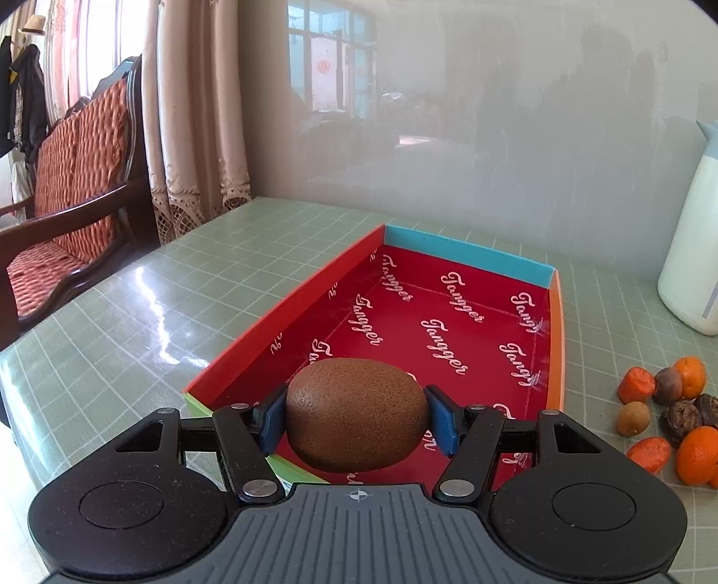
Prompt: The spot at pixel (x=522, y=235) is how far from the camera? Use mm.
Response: About 457mm from the camera.

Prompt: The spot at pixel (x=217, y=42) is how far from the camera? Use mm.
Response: About 421mm from the camera.

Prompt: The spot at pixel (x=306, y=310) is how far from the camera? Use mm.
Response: About 231mm from the camera.

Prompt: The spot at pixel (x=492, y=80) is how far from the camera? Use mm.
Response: About 362mm from the camera.

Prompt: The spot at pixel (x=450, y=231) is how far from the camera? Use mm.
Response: About 455mm from the camera.

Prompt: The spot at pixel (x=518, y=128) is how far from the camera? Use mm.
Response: About 382mm from the camera.

